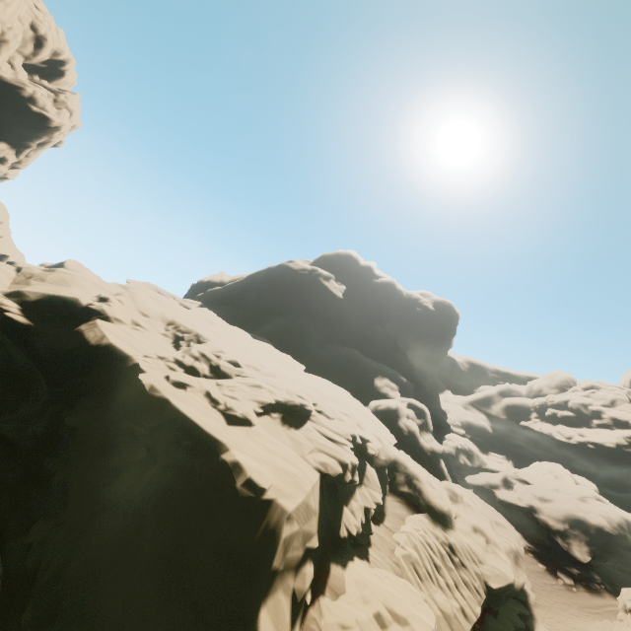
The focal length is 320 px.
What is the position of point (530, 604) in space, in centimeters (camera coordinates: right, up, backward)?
(1625, -2183, -2380)

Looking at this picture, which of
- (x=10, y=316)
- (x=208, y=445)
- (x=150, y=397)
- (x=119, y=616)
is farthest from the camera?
(x=10, y=316)

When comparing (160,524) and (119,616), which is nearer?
(119,616)

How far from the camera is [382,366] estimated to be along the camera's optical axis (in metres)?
46.5

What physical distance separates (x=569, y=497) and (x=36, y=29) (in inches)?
3540

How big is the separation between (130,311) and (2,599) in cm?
1291

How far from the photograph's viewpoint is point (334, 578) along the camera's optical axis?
13016 millimetres

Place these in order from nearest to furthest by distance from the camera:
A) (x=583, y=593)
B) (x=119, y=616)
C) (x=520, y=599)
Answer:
1. (x=119, y=616)
2. (x=520, y=599)
3. (x=583, y=593)

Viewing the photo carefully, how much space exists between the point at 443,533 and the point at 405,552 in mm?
4263

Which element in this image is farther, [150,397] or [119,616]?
[150,397]

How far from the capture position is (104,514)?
10805 mm

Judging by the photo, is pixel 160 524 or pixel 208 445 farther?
pixel 208 445

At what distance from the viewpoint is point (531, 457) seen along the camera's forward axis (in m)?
58.3

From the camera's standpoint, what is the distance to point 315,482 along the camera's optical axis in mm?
13672

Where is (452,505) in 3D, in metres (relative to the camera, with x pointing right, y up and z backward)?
(10.63, -14.78, -24.56)

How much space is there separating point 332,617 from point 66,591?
883 cm

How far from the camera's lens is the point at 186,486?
438 inches

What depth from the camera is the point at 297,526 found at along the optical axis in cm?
1157

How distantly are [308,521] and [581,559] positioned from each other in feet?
108

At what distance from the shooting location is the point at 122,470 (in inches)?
484

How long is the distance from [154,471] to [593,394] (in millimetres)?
77014

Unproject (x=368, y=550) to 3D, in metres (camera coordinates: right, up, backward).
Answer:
(2.73, -12.17, -16.33)

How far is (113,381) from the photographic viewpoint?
14.6m
